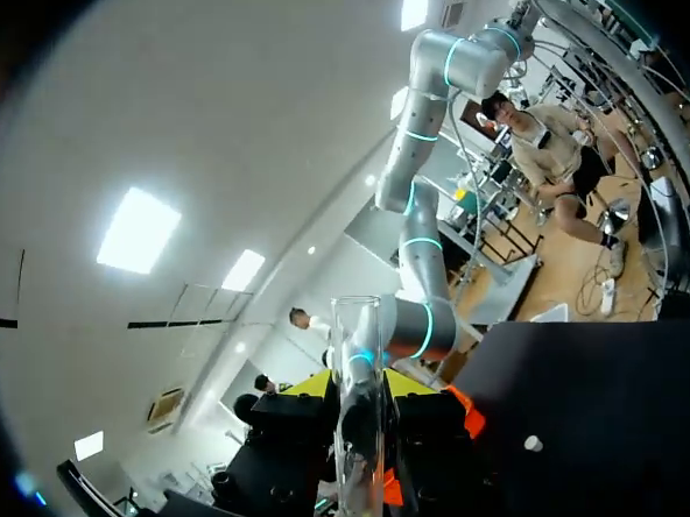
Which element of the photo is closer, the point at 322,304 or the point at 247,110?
the point at 247,110

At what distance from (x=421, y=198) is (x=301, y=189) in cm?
276.0

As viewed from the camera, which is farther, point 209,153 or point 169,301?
point 169,301

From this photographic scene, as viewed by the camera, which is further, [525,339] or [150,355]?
[150,355]

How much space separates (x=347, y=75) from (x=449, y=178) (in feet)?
13.482

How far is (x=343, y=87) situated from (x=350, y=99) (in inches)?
11.26

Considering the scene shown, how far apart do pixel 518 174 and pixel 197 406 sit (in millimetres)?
6662

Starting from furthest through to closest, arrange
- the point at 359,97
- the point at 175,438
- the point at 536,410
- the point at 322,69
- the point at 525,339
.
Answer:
the point at 175,438 → the point at 359,97 → the point at 322,69 → the point at 525,339 → the point at 536,410

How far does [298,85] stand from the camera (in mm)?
1805

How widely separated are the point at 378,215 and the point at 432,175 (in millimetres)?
1830

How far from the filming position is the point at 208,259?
2.305m

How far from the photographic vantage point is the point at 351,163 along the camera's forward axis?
389.0cm

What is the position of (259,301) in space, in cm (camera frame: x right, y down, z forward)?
(-142.2, 68.5, 388.8)

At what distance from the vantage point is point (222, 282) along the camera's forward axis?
2787 millimetres

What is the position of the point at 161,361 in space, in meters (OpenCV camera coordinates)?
(-2.312, 1.211, 2.252)

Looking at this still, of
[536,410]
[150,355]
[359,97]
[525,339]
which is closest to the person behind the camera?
[536,410]

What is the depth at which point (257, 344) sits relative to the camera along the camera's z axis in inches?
201.00

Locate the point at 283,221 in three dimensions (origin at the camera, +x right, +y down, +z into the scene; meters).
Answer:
(-0.839, -0.510, 3.311)

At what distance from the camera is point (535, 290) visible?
1.637 m

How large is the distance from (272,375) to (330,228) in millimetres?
3544

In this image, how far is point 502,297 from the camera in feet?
6.425

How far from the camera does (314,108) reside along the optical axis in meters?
2.217

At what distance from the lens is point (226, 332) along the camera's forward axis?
3660 millimetres
